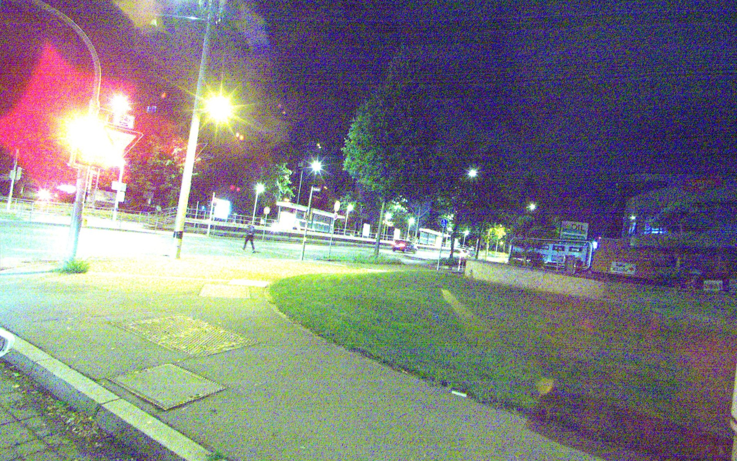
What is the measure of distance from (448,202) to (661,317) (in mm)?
30660

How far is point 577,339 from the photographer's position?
5170 millimetres

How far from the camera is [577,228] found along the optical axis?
58.6 m

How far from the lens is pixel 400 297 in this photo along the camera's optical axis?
6904 millimetres

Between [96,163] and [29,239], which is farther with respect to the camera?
[29,239]

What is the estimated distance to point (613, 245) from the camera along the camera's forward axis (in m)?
56.3

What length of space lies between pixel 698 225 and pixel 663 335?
7.32 metres

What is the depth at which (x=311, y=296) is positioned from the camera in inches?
295

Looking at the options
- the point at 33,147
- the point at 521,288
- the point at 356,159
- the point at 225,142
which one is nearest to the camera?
the point at 521,288

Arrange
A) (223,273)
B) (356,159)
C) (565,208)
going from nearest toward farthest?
(223,273) → (356,159) → (565,208)

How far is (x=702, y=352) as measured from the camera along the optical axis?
5049 millimetres

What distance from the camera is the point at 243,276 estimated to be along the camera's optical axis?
10417mm

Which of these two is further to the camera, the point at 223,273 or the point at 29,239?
the point at 29,239

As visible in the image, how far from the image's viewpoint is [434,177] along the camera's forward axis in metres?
24.1

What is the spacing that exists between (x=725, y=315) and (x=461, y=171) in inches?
1215

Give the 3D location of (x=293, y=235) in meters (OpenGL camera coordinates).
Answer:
(-9.47, 0.65, -46.51)

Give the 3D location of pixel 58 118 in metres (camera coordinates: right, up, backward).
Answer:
(-35.58, 13.45, -43.25)

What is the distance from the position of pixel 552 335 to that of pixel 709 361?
1.80 meters

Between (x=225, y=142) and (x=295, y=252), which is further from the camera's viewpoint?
(x=225, y=142)

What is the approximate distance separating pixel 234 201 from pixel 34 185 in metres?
25.9

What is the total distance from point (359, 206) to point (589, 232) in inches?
1574

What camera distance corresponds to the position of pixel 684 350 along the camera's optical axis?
503 centimetres

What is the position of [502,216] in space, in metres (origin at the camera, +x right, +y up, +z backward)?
(14.40, 2.57, -41.28)
